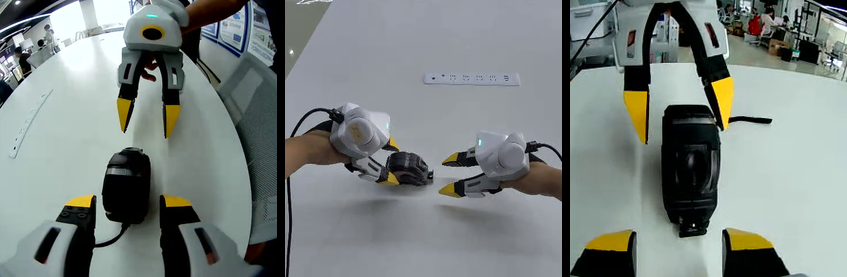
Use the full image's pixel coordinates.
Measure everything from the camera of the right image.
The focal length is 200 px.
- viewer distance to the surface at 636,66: 156mm
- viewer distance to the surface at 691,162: 139mm
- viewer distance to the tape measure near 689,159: 138mm
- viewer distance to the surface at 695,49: 171mm
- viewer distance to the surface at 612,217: 156mm
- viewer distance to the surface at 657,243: 146mm
